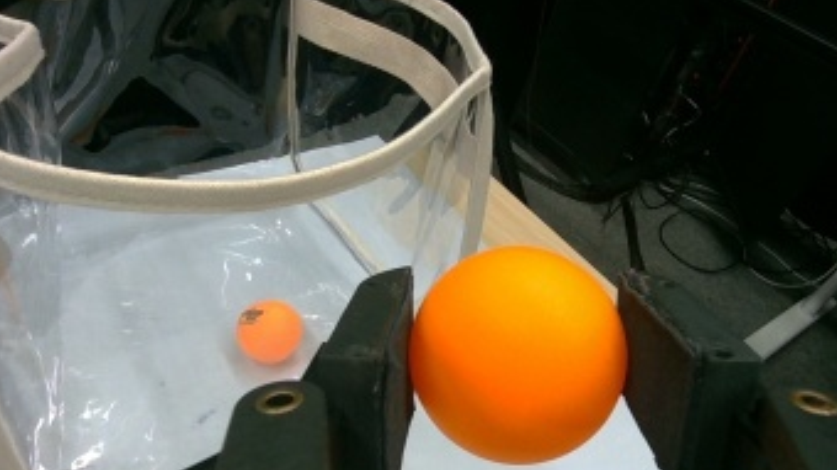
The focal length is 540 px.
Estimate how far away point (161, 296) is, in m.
0.366
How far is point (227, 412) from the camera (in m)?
0.320
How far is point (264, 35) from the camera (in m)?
0.356
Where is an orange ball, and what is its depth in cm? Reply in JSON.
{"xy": [267, 323], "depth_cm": 32.8}
